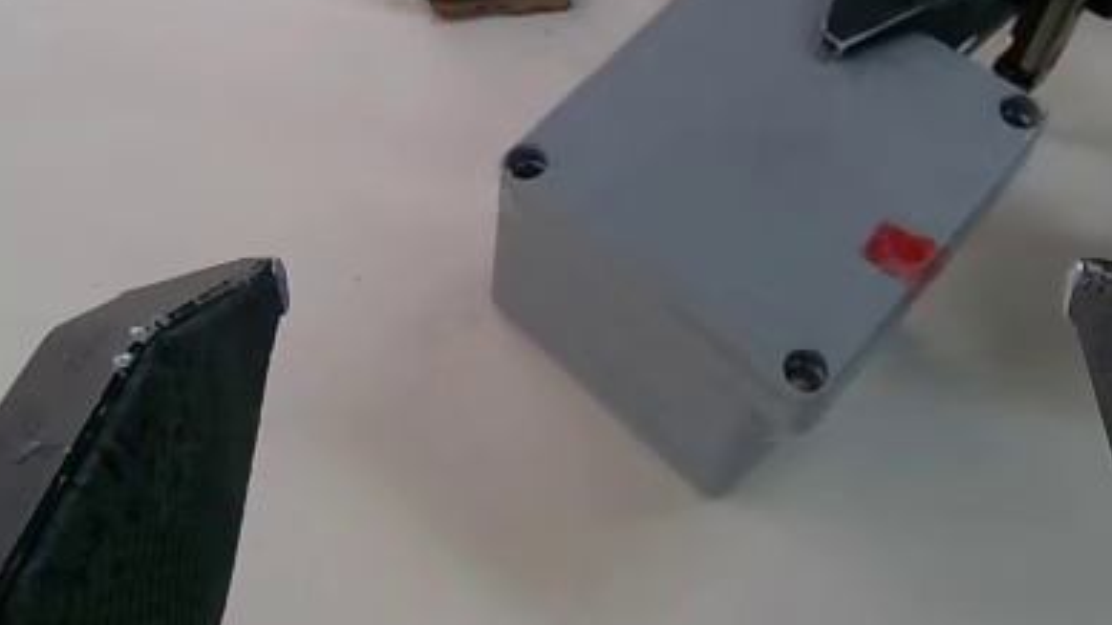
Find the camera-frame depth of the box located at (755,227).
19.8 centimetres or so.

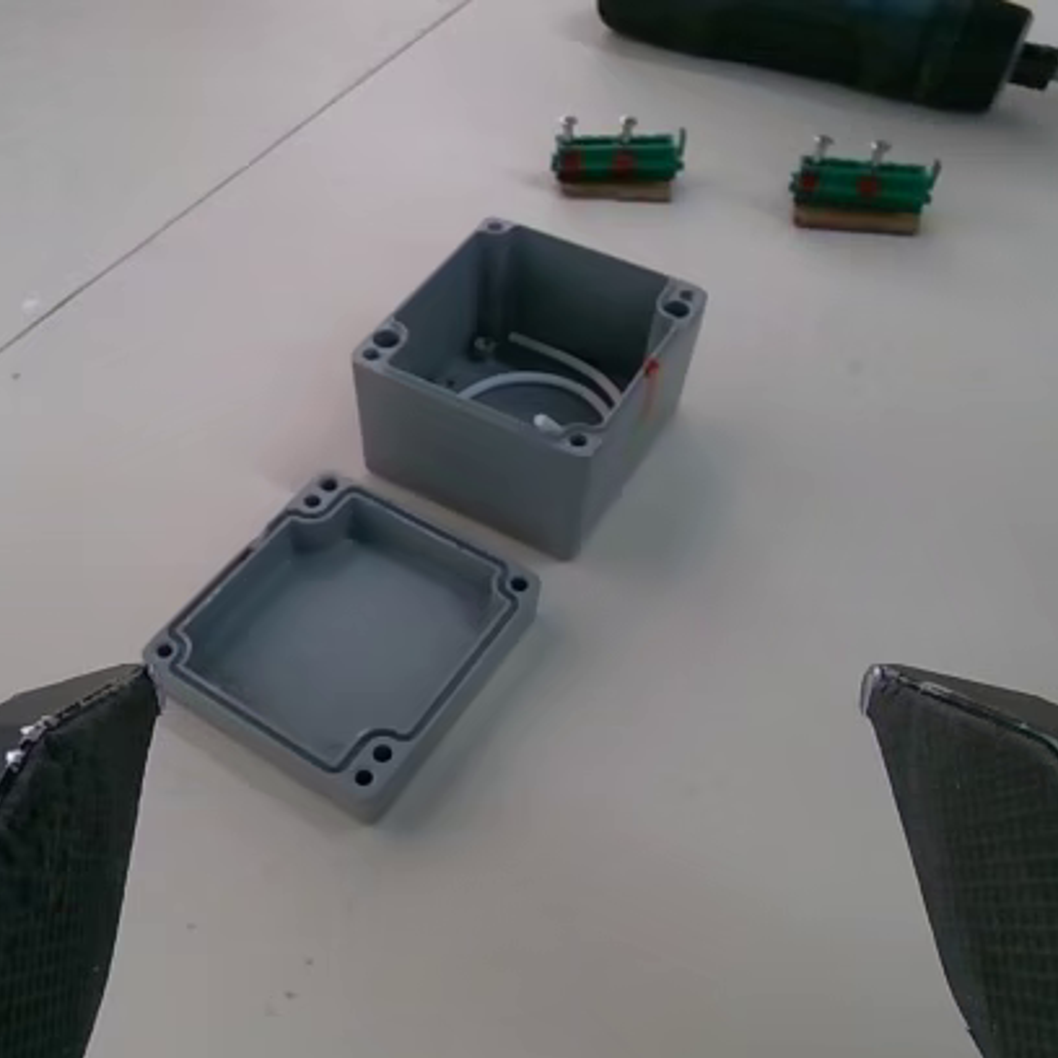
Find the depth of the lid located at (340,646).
26.8 centimetres or so.

